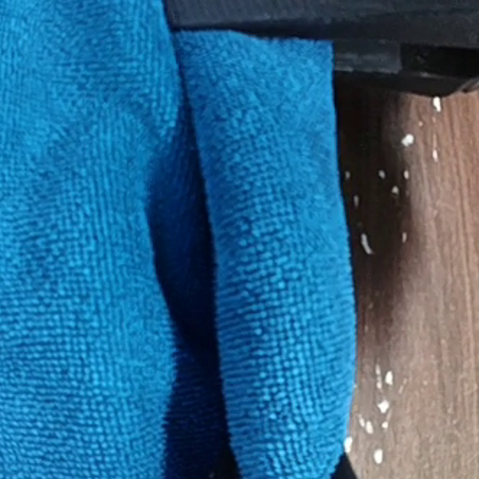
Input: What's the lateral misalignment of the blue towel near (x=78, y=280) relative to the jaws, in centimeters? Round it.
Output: Close to 3 cm to the left.
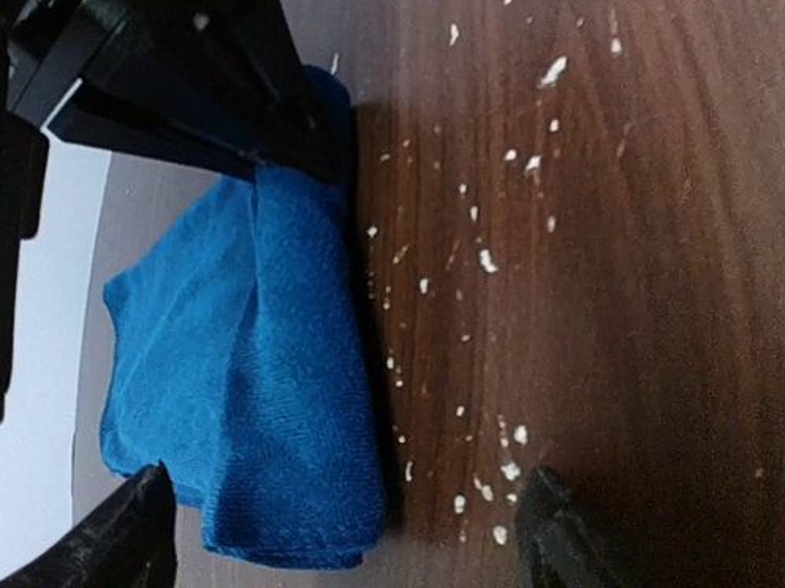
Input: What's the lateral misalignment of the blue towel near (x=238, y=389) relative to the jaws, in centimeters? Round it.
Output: Close to 3 cm to the left.
